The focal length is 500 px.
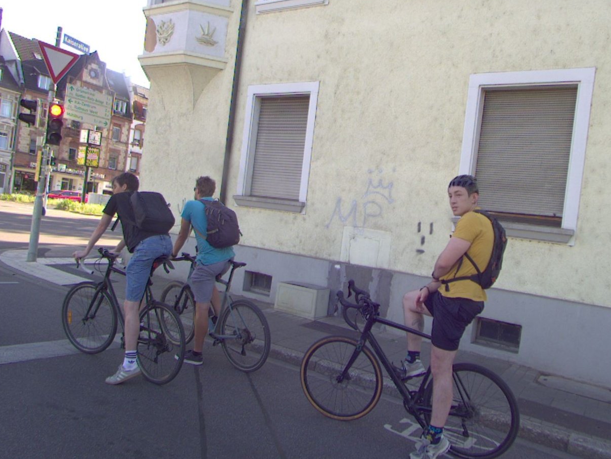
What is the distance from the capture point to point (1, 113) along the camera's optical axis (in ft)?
181

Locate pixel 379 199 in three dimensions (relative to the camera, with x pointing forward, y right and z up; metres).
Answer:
(7.40, 1.11, 0.44)

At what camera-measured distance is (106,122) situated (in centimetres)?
1133

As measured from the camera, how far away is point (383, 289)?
7201 millimetres

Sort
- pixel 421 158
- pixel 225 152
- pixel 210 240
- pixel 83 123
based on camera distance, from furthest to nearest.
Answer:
1. pixel 83 123
2. pixel 225 152
3. pixel 421 158
4. pixel 210 240

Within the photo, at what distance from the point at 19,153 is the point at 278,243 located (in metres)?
58.1

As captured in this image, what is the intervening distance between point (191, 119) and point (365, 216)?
4.30 meters

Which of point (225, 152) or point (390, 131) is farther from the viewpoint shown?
point (225, 152)

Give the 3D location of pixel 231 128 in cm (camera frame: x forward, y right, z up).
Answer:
(900, -131, 173)

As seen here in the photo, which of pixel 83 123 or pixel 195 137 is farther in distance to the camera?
pixel 83 123

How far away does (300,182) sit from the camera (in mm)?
8308

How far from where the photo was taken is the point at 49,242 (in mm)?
15141

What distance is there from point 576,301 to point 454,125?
8.86ft

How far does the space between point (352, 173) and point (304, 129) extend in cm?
135

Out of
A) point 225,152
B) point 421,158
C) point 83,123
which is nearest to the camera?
point 421,158

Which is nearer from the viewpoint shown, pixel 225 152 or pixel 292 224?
pixel 292 224

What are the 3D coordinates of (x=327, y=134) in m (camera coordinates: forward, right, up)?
(7.97, 0.37, 1.46)

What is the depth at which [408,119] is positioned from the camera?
7.20 meters

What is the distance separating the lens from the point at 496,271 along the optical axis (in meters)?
3.39

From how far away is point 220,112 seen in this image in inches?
368

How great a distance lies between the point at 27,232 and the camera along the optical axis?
1704 centimetres

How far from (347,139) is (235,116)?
2.40m

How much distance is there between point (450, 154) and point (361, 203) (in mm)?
1522
